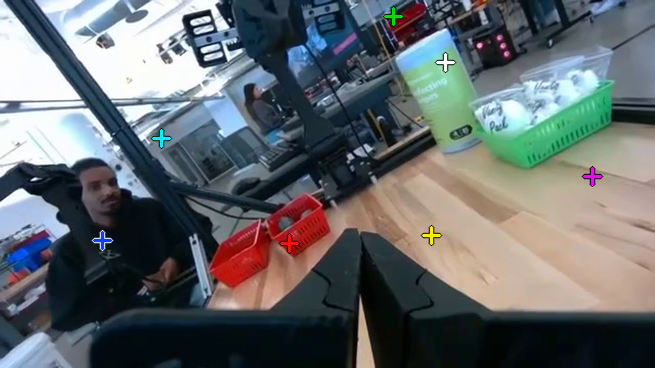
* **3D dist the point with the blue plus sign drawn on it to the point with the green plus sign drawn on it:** 4.01 m
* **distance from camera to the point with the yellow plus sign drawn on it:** 0.45 m
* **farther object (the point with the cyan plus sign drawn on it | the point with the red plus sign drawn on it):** The point with the cyan plus sign drawn on it
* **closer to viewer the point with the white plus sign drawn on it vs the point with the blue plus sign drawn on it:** The point with the white plus sign drawn on it
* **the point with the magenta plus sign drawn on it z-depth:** 0.38 m
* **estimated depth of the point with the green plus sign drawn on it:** 3.92 m
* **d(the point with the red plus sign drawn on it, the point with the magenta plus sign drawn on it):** 0.46 m
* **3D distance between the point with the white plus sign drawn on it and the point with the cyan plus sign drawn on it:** 4.45 m
